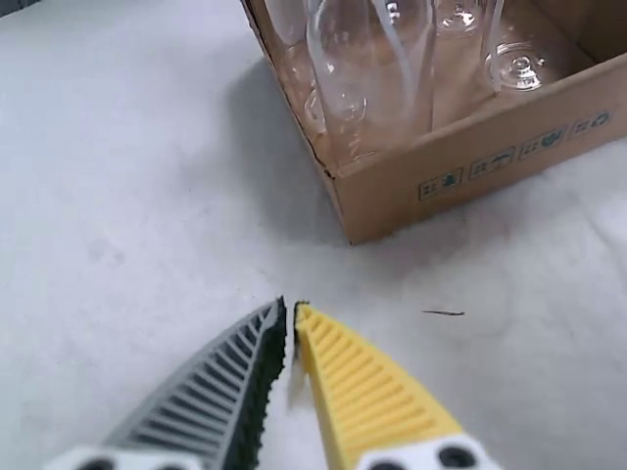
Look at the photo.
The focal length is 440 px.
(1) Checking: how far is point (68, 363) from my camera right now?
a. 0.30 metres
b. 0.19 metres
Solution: b. 0.19 metres
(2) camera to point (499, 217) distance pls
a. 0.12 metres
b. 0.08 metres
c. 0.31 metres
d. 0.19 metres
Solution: d. 0.19 metres
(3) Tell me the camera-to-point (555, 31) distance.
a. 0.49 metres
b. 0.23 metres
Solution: b. 0.23 metres
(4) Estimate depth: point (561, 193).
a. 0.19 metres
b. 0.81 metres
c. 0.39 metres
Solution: a. 0.19 metres
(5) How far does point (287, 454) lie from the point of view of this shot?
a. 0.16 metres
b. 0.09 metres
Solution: a. 0.16 metres
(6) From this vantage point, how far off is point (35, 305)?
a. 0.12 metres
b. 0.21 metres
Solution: b. 0.21 metres
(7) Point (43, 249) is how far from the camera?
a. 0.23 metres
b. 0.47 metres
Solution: a. 0.23 metres
